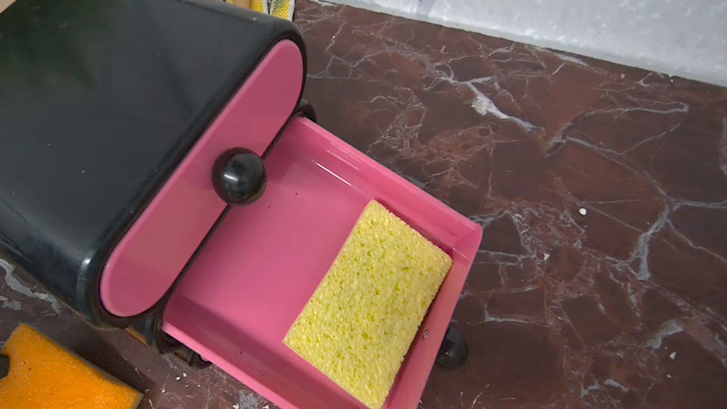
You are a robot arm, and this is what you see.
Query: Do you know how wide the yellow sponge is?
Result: 0.074 metres
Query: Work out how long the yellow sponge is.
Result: 0.120 metres
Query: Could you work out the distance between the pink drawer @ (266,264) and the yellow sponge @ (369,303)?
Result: 0.079 metres
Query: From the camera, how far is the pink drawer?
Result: 0.279 metres
